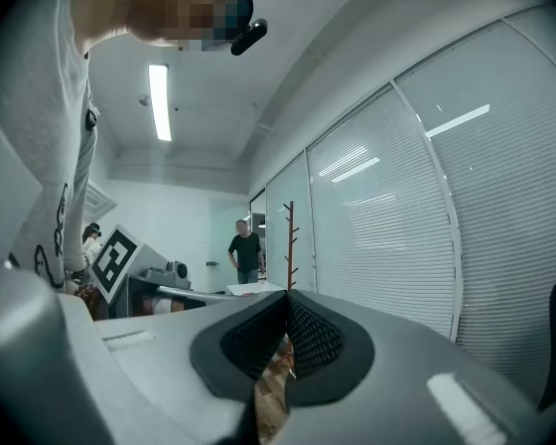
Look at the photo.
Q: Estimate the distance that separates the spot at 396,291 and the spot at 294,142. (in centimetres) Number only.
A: 214.1
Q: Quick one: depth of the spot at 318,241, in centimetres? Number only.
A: 149.0
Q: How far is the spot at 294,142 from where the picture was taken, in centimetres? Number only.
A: 203.3
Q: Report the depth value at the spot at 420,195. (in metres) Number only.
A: 0.677
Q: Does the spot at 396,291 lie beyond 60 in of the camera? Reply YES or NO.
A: NO.
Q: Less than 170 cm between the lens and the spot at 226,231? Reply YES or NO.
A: NO.
